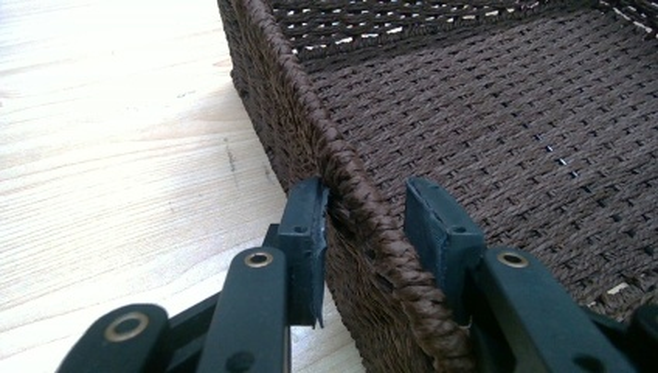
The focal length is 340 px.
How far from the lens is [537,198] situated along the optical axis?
8.53 inches

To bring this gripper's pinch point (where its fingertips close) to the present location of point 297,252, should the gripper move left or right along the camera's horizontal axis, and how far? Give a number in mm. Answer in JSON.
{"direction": "left", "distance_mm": 17}

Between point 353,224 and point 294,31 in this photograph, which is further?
point 294,31

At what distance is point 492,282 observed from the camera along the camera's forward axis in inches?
2.61

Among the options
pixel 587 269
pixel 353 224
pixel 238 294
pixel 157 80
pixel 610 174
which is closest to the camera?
pixel 238 294

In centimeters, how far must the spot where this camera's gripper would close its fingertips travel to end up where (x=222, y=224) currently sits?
12.1

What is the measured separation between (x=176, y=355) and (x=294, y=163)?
0.11 metres

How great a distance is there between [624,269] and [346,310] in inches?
6.46

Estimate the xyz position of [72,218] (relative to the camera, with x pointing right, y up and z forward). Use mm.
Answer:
(-157, -19, 204)

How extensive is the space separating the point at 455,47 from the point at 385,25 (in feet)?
0.21

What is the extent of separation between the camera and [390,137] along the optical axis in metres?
0.23

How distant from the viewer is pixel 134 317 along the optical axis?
2.32 inches

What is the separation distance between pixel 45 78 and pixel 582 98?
426 millimetres

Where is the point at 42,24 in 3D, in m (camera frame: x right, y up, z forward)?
(-0.253, 0.144, 0.296)

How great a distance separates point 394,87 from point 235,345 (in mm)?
239

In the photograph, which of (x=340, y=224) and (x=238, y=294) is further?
(x=340, y=224)

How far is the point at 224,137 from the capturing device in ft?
0.79

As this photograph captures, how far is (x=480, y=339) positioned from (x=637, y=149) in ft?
0.87

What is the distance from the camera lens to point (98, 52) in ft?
0.92

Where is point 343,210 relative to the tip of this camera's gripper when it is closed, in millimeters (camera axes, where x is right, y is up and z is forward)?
(-6, 1, -20)

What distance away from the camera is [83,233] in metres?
0.20

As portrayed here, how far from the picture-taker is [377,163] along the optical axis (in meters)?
0.22

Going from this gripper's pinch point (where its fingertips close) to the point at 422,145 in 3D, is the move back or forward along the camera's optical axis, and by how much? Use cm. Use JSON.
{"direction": "forward", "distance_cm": 11.8}

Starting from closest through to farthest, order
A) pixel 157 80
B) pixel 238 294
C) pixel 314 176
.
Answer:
pixel 238 294, pixel 314 176, pixel 157 80

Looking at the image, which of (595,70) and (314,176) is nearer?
(314,176)

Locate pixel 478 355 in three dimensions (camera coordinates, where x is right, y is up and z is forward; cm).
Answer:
(2.9, -3.3, 6.5)

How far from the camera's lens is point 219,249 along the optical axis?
19.8 centimetres
